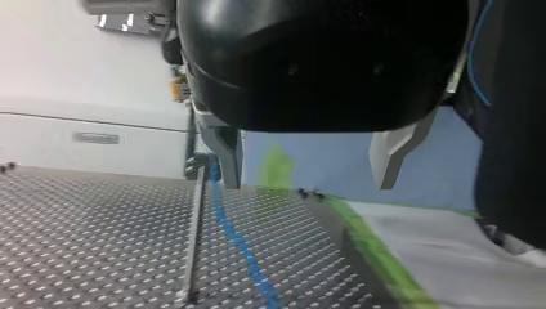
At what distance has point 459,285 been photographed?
44.7 cm

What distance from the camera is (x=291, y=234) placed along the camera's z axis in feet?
1.68

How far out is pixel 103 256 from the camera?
38.8cm

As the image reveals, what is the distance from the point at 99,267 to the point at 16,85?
120.3cm

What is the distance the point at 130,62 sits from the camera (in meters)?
1.33

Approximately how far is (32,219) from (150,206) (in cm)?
14.1

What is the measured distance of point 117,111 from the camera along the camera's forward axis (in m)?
1.28

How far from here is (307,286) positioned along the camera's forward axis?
1.256ft

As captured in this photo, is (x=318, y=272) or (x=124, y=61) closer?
(x=318, y=272)

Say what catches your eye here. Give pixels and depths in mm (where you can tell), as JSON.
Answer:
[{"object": "thin post", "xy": [193, 237], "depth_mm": 327}, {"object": "blue cable", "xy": [241, 247]}]

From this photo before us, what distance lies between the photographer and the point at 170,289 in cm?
34.6

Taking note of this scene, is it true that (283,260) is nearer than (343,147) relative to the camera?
Yes

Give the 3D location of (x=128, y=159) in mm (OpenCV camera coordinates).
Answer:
(-429, -22, 1126)

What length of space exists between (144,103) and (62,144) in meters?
0.34

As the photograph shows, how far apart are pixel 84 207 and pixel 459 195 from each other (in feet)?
2.60

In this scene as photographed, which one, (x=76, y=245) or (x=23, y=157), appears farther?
(x=23, y=157)

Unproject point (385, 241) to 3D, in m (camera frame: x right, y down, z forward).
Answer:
(0.150, 0.103, 0.542)

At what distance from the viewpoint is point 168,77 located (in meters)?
1.36
